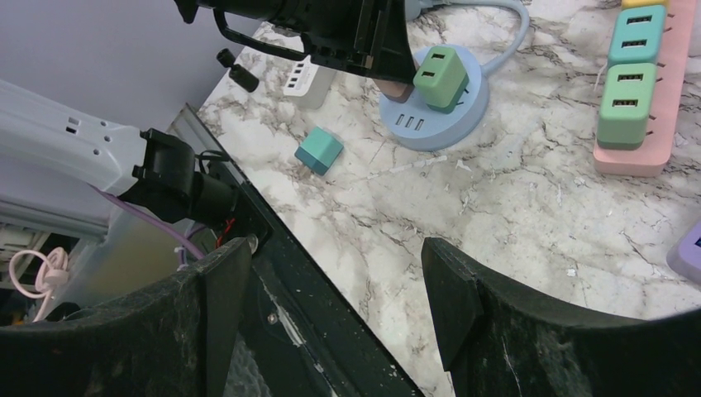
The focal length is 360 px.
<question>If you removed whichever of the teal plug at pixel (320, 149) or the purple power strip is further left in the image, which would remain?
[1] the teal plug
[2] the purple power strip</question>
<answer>[2]</answer>
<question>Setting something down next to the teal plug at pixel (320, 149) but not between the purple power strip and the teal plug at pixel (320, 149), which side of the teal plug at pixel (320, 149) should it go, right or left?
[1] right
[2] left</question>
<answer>[2]</answer>
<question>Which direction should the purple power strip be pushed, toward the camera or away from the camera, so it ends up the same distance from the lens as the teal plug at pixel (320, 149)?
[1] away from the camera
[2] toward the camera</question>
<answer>[1]</answer>
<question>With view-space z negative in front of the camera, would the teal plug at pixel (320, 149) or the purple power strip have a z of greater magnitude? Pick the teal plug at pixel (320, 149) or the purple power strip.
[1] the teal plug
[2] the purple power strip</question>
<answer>[1]</answer>
